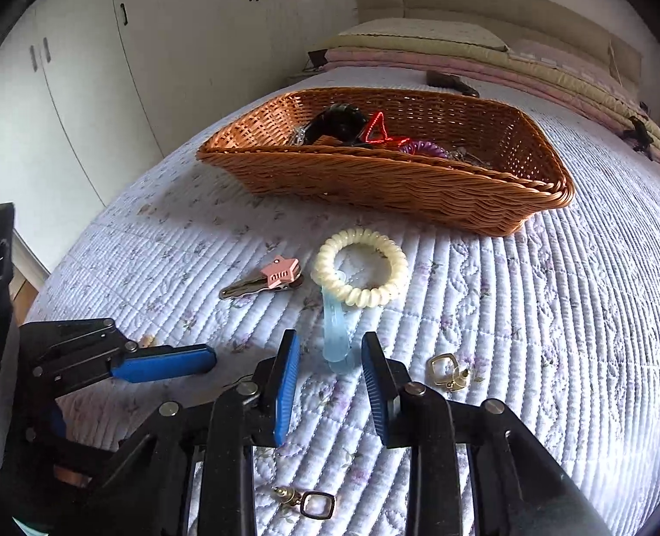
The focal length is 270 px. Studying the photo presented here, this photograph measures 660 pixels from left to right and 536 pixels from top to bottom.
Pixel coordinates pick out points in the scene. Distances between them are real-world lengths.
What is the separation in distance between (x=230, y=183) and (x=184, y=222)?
0.224 ft

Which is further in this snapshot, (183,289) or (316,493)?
(183,289)

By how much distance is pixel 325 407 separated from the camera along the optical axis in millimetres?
115

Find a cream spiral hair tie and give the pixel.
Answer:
(359, 271)

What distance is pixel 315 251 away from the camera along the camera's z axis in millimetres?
180

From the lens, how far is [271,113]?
26.2 cm

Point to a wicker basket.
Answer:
[388, 181]

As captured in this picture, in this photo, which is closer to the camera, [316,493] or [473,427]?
[473,427]

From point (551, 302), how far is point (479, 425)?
0.12 m

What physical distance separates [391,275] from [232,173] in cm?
15.1

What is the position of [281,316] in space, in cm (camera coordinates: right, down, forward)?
(-2.8, 2.8, 15.1)

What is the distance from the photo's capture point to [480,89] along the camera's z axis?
0.55 metres

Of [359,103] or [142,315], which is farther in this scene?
[359,103]

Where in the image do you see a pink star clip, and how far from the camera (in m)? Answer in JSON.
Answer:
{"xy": [279, 276], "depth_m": 0.155}

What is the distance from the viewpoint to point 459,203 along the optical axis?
146 millimetres

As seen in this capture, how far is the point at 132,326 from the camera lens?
15.6 centimetres

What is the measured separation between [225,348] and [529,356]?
17.2 centimetres

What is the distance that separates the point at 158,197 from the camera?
0.918 ft

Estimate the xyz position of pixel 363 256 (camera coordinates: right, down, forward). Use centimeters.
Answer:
(2.1, -0.8, 17.0)

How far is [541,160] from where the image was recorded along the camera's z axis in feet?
0.44

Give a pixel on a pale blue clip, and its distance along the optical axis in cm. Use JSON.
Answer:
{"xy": [338, 328], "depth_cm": 13.5}
